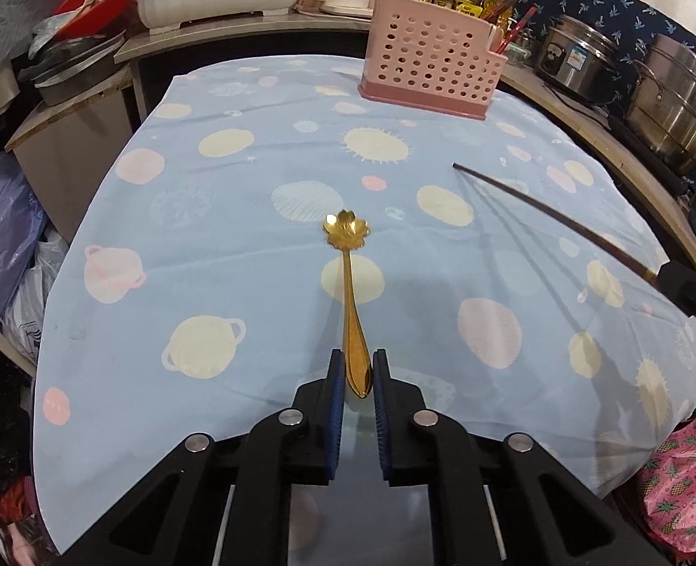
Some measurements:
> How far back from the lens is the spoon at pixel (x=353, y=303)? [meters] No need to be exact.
About 0.16 meters.
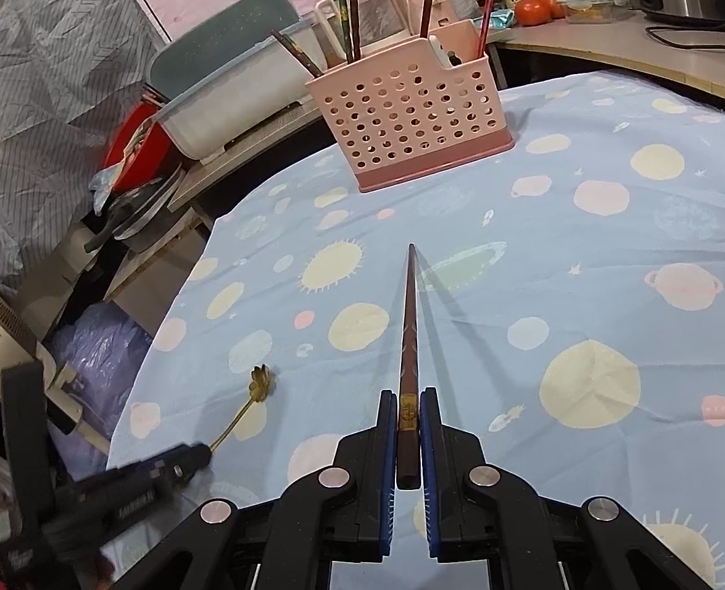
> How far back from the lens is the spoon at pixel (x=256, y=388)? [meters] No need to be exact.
About 0.27 meters.
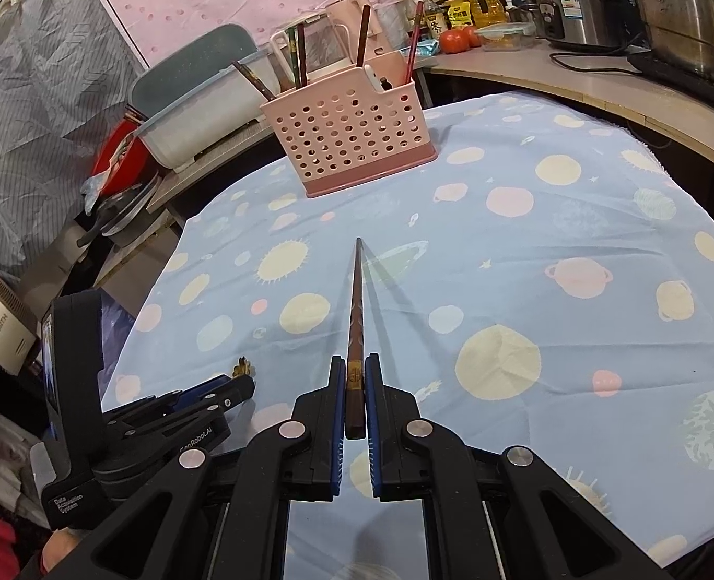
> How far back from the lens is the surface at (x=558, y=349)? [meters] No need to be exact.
About 0.17 meters.
